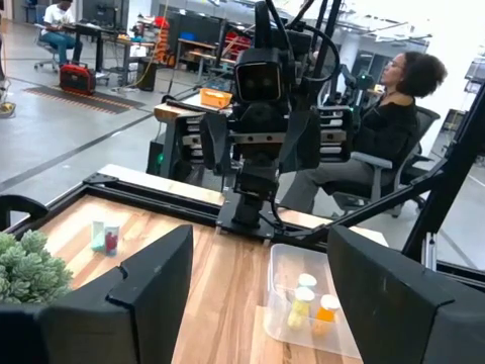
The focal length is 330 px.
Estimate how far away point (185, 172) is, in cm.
230.5
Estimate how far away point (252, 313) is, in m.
0.50
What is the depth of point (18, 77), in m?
4.82
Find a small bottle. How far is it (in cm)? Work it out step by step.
Location: (305, 294)
Opposite edges: (295, 329), (306, 287)
Apparent size = sqrt((306 - 295)^2 + (329 - 287)^2) = 43 px
Real size: about 6.1 cm
Distance = focal length * real size / apparent size = 330 * 6.1 / 43 = 46.8 cm
